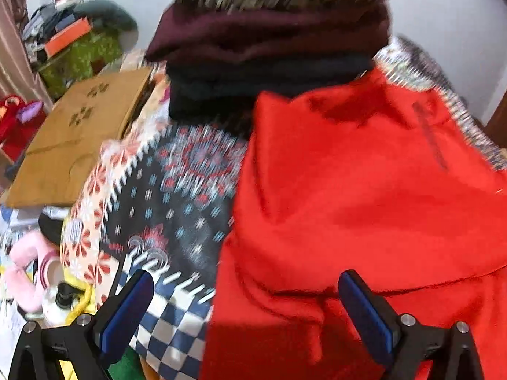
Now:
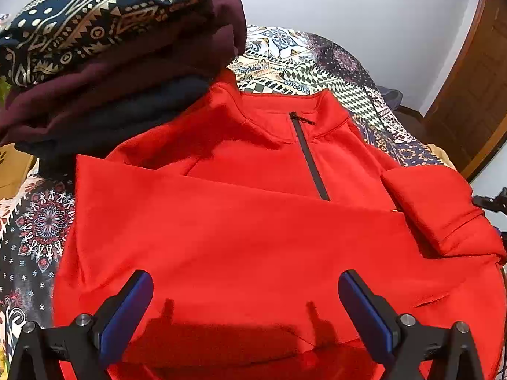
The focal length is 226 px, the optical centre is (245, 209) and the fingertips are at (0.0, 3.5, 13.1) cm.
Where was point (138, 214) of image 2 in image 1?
[324, 160]
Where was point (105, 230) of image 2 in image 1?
[294, 169]
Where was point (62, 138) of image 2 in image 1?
[231, 78]
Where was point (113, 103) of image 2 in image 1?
[302, 56]
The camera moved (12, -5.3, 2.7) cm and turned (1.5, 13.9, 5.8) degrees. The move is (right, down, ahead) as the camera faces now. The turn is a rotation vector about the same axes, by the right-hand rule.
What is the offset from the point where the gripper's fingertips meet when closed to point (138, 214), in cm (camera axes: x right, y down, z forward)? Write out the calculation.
In image 1: (324, 160)
Lens distortion: too large to triangulate
Depth by eye ≈ 19.4 cm
Right of the camera ≈ -10.0 cm
Down from the camera ≈ 0.5 cm
From the fingertips = (right, down, depth) - fingertips = (-10.0, 0.5, 19.4) - (0.0, 3.5, 13.1) = (-10.0, -3.0, 6.3) cm
Between the fingers? no
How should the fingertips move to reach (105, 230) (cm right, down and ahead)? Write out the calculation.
In image 1: (294, 169)
Lens distortion: too large to triangulate
Depth by eye ≈ 17.9 cm
Right of the camera ≈ -12.9 cm
Down from the camera ≈ 1.9 cm
From the fingertips = (right, down, depth) - fingertips = (-12.9, 1.9, 17.9) - (0.0, 3.5, 13.1) = (-12.9, -1.6, 4.8) cm
Between the fingers? no
